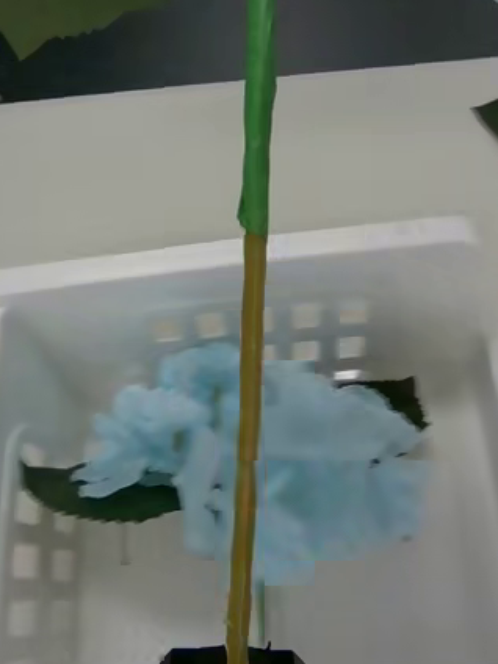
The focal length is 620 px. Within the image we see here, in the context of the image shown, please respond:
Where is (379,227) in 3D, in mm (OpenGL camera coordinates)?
(60, 48, -288)

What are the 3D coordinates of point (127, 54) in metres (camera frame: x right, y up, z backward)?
(-0.308, 0.704, -1.576)

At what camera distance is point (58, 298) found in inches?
11.54

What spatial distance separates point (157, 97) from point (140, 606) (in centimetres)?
38.1

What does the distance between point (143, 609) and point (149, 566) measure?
23 mm

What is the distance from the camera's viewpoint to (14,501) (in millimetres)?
283

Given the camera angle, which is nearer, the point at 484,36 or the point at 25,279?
the point at 25,279

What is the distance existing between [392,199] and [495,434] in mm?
184

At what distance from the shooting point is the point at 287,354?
0.34 metres

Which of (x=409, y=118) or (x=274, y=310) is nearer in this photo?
(x=274, y=310)

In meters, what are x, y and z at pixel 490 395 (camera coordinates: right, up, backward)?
(0.134, -0.036, -0.342)

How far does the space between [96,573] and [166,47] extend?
1.50 meters

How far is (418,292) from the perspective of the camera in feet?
1.00

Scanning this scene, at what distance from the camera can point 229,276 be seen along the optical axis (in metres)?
0.29

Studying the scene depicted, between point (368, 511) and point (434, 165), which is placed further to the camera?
point (434, 165)

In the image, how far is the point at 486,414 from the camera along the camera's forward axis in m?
0.35

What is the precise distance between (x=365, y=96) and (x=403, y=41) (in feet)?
3.96

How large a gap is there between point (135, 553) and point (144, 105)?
34.6cm

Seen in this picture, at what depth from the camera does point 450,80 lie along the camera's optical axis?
47.9 centimetres

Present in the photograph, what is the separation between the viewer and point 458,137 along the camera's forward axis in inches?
17.95

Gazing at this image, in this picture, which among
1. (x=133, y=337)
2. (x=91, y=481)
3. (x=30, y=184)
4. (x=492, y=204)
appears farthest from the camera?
(x=30, y=184)

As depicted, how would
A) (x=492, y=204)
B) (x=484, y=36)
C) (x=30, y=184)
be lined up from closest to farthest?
(x=492, y=204) → (x=30, y=184) → (x=484, y=36)

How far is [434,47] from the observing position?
1.51 meters
